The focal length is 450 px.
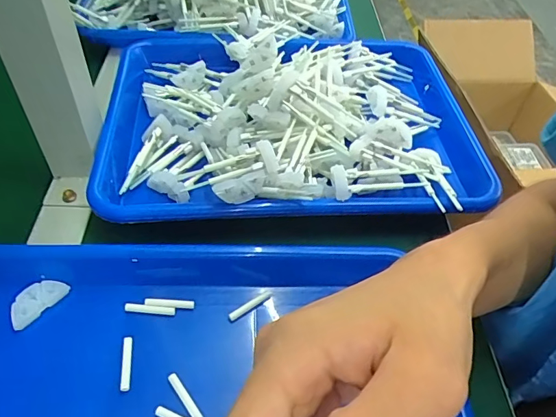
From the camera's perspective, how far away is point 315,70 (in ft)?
1.331

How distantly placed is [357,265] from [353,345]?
170 mm

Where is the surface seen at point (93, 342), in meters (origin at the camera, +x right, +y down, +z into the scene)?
(-0.120, 0.087, 0.295)

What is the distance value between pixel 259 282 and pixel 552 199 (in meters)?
0.218

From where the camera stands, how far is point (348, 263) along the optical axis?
326mm

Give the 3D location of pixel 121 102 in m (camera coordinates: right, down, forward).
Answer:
(-0.154, -0.104, 0.442)

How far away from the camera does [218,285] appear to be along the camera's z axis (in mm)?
326

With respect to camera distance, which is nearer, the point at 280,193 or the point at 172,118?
the point at 280,193

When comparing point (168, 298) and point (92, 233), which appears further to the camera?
point (92, 233)

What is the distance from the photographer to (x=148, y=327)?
0.992 feet

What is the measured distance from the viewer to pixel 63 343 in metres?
0.292

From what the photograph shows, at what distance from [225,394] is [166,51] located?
352 mm

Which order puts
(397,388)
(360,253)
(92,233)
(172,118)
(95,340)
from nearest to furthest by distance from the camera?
1. (397,388)
2. (95,340)
3. (360,253)
4. (92,233)
5. (172,118)

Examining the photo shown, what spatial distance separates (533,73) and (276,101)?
1.236 m

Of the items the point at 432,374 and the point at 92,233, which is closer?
the point at 432,374

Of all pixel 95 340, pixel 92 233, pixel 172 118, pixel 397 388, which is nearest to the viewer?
pixel 397 388

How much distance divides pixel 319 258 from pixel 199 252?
8.5cm

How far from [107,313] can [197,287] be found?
0.062 meters

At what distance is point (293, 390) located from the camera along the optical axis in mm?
154

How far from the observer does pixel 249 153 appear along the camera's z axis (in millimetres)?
343

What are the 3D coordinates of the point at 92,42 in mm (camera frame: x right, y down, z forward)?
(-210, -187, 510)

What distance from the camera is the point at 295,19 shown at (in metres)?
0.521

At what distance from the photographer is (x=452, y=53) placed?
48.17 inches
